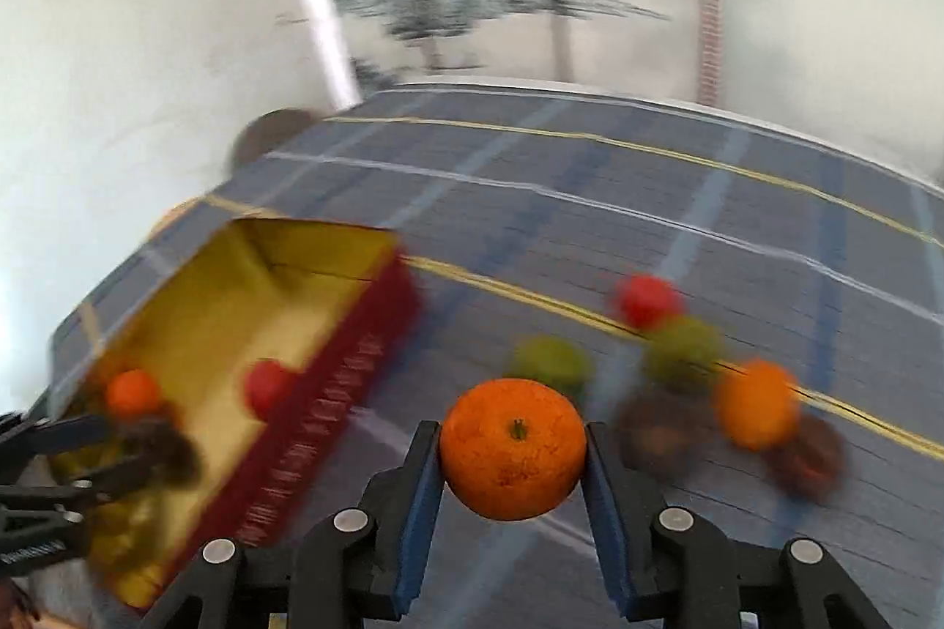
If a gradient fades the image to black at its top edge, which of the orange at pixel (512, 435) or the red tomato at pixel (646, 299) would be dimmed more? Answer: the red tomato
Suppose you tipped the photo onto its side so its top edge faced right. Which of the red tomato at pixel (646, 299) or the orange at pixel (512, 435) would sit nearer the left edge? Answer: the orange
